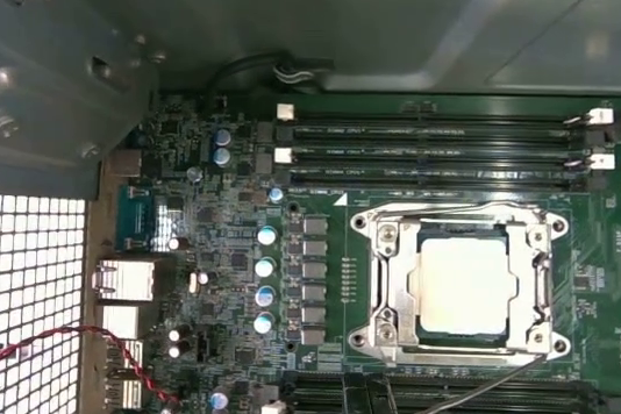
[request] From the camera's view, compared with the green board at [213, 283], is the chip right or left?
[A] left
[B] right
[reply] B
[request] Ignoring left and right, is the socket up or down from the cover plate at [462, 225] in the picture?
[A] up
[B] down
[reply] B
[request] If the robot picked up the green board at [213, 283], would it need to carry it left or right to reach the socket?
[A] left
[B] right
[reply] B
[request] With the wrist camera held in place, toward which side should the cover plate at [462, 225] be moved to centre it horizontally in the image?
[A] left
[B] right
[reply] A
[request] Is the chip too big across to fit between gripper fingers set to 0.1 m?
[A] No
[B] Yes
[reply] A
